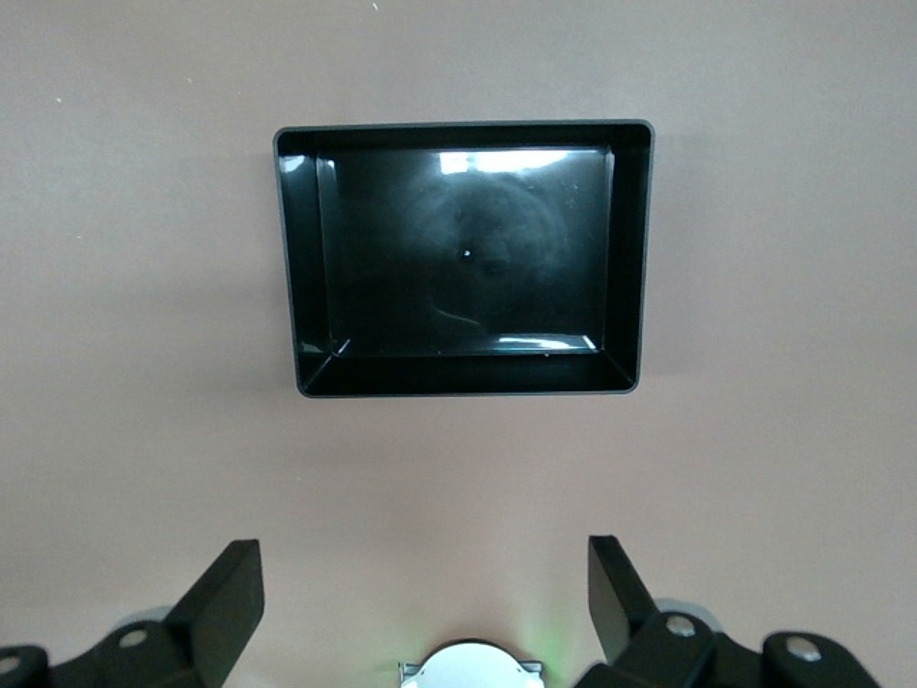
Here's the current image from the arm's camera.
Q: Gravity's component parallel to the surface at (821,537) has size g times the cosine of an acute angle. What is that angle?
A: 90 degrees
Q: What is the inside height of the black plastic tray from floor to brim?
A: 4 inches
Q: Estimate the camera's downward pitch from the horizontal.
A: 75 degrees
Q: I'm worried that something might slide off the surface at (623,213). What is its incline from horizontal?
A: 84 degrees
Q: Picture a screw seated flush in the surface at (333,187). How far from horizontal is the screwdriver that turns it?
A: 89 degrees
